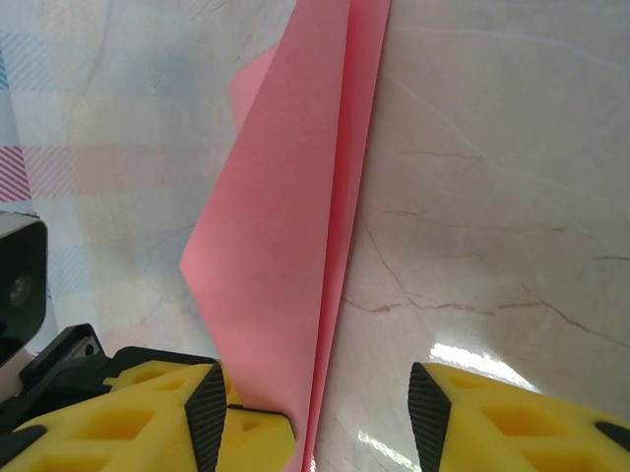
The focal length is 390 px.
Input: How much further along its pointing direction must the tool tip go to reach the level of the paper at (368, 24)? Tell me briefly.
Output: The paper at (368, 24): 49 mm.
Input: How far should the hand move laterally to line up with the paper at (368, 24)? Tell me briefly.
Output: For the paper at (368, 24): 14 mm to the right.
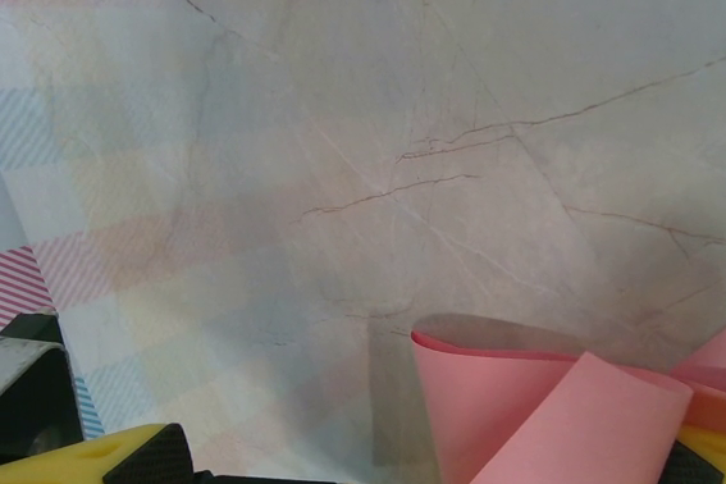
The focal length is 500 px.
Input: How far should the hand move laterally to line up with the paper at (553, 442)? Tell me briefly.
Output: For the paper at (553, 442): 25 mm to the right.
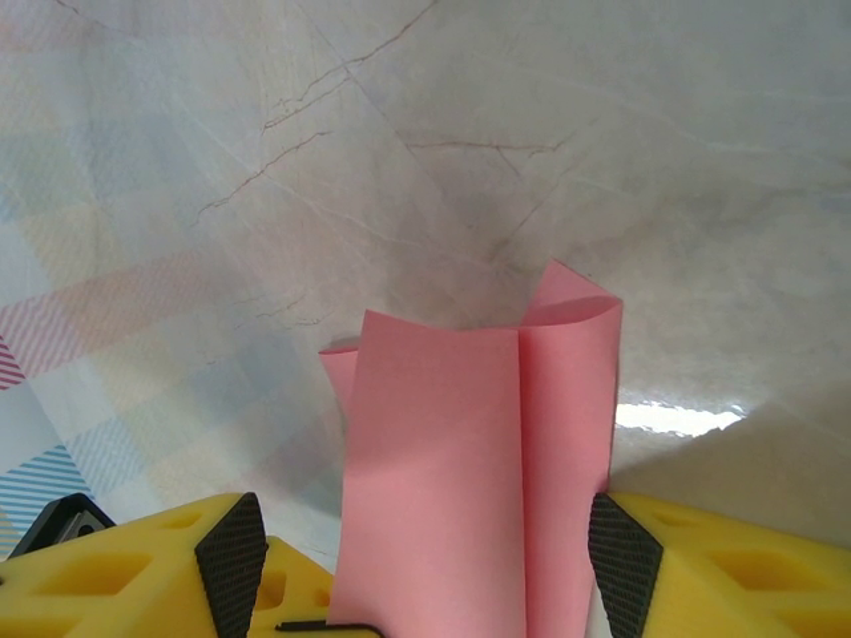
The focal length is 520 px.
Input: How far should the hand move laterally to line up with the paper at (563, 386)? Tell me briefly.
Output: For the paper at (563, 386): 21 mm to the right.
